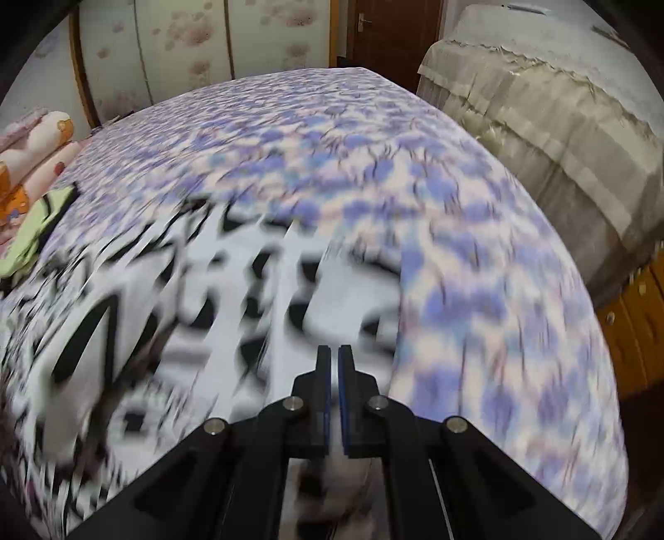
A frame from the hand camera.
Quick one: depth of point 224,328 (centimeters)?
17.6
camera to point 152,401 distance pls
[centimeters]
14.6
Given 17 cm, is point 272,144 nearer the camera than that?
No.
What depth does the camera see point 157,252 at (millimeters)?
213
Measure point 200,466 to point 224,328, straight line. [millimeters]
140
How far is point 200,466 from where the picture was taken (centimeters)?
4.6
